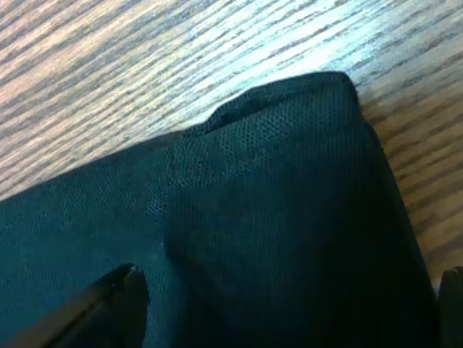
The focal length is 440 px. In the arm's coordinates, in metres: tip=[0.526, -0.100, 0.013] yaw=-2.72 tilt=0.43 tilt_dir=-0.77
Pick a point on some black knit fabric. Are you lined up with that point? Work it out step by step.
Black knit fabric: pixel (248, 207)
Where the gripper would land: (300, 266)
Error right in the image ≈ -0.013 m
Error up in the image ≈ 0.015 m
Image right, in the arm's axes = (cos(yaw), sin(yaw)) = (cos(-2.72), sin(-2.72)) = (-0.912, -0.409)
Image up, in the arm's axes = (-sin(yaw), cos(yaw)) = (0.409, -0.912)
Move = error right × image right + error up × image up = -0.013 × (-0.912, -0.409) + 0.015 × (0.409, -0.912) = (0.018, -0.008) m
Target = tip + move = (0.526, -0.100) + (0.018, -0.008) = (0.544, -0.108) m
Distance to move = √(0.018² + (-0.008)²) = 0.01970 m
Lined up (within 0.02 m)? 0.01970 < 0.02, so yes
